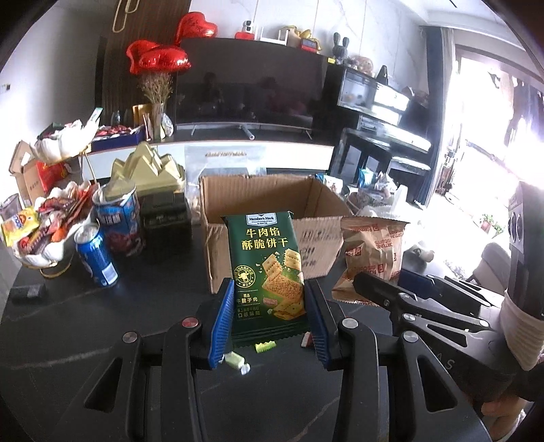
- Work out whether the green cracker packet or the blue drink can located at column 93, row 252 is the more distant one.
A. the blue drink can B. the green cracker packet
- A. the blue drink can
- Set the gripper width for the green cracker packet: how wide is it?
A. 8.1 cm B. 4.2 cm
- B. 4.2 cm
- I'm wondering how far the brown cardboard box located at column 318, row 209 is from the green cracker packet located at column 265, row 257.
A. 51.4 cm B. 31.6 cm
- B. 31.6 cm
